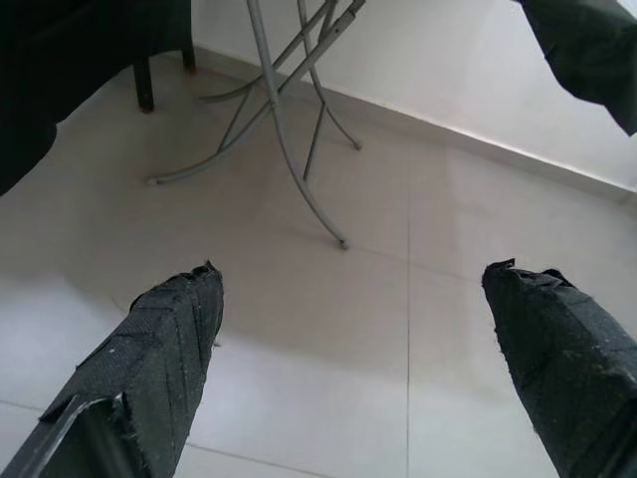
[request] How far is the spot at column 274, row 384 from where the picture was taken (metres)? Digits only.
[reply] 0.808
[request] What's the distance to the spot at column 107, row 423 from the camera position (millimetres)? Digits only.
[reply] 58
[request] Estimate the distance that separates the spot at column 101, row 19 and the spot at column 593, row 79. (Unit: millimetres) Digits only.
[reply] 966
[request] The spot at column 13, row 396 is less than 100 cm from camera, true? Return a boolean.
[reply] True
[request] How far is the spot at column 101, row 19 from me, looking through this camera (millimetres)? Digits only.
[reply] 889
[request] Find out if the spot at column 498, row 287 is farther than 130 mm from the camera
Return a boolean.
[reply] False
